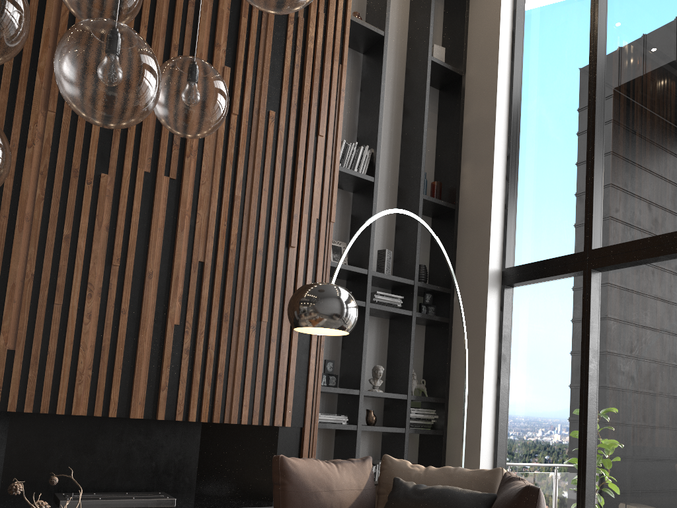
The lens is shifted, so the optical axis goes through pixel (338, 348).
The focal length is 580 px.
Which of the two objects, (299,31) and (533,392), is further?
(533,392)

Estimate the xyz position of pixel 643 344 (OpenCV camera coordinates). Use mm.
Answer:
(2168, -28, 4111)

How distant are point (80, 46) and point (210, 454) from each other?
3.42 metres

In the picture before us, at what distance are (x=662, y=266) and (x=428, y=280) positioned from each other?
2.15 m

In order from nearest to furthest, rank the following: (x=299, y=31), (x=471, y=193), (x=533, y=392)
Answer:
(x=299, y=31)
(x=533, y=392)
(x=471, y=193)

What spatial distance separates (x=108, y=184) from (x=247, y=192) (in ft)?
3.14

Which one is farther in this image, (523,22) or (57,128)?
(523,22)

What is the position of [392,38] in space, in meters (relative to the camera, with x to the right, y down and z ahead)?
(0.52, -3.02, 5.64)

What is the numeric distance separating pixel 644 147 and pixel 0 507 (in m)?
4.94

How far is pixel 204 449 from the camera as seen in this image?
14.3 ft

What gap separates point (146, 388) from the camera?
3727 millimetres

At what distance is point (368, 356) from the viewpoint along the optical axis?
529 centimetres

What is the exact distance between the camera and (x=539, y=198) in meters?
5.06

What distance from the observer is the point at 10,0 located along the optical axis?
120 centimetres

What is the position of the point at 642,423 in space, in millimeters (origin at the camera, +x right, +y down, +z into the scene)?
(2129, 522, 4046)

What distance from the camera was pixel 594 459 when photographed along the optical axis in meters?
4.32

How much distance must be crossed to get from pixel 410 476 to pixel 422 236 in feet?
9.69

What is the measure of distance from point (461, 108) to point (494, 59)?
0.50 metres

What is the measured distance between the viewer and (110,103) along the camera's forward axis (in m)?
1.32

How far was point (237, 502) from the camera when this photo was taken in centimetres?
407

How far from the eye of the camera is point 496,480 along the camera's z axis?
325 cm

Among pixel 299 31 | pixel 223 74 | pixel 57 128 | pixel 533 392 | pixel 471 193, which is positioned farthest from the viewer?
pixel 471 193

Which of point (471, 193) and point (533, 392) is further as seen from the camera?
point (471, 193)
